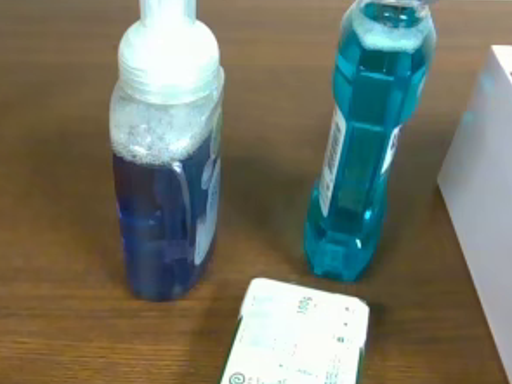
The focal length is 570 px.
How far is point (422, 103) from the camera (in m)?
0.430
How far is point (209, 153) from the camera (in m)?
0.244
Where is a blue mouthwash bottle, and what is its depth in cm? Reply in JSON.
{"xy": [372, 124], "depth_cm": 23.8}
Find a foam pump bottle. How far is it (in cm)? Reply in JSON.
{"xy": [167, 143], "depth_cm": 22.9}
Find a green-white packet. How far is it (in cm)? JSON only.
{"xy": [288, 381], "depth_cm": 23.5}
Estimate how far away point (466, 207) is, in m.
0.320
